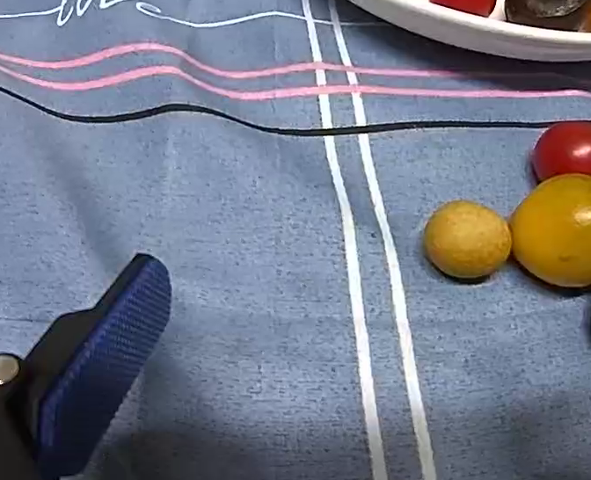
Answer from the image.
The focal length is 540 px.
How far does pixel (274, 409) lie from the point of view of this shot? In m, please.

0.152

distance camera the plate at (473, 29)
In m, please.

0.195

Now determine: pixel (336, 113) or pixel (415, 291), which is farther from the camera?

pixel (336, 113)

